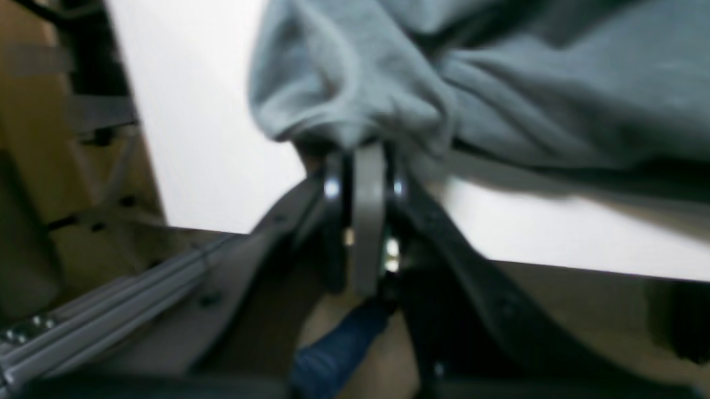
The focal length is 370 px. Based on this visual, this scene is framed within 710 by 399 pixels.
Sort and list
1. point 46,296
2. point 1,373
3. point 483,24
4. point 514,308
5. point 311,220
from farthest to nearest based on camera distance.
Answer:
1. point 46,296
2. point 1,373
3. point 483,24
4. point 311,220
5. point 514,308

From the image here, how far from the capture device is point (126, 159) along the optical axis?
63.91 inches

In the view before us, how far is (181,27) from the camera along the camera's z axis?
253mm

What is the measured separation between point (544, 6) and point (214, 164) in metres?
0.23

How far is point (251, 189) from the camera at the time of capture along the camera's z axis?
0.876 ft

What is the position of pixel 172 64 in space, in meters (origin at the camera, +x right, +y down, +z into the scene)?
(-0.135, -0.100, 0.267)

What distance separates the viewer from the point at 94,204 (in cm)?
179.8

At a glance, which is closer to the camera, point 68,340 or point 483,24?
point 483,24

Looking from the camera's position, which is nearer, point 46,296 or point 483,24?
point 483,24

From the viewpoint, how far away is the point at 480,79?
5.48 inches

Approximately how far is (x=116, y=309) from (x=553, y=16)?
581 millimetres

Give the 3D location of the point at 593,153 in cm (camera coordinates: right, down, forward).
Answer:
(9.1, -1.8, 13.8)

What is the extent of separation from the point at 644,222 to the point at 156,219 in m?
1.81

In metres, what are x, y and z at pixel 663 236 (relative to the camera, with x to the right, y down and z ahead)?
(0.135, 0.016, 0.158)

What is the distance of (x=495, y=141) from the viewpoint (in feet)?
0.50

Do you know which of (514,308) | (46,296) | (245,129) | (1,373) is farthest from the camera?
(46,296)

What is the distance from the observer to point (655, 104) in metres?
0.12

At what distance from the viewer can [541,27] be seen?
0.14 meters

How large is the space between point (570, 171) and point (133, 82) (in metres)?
0.31

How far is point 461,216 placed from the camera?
198 mm

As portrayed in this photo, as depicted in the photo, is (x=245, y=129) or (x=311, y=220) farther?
(x=245, y=129)

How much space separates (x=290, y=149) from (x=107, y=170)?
181.6 cm

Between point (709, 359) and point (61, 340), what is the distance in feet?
3.89
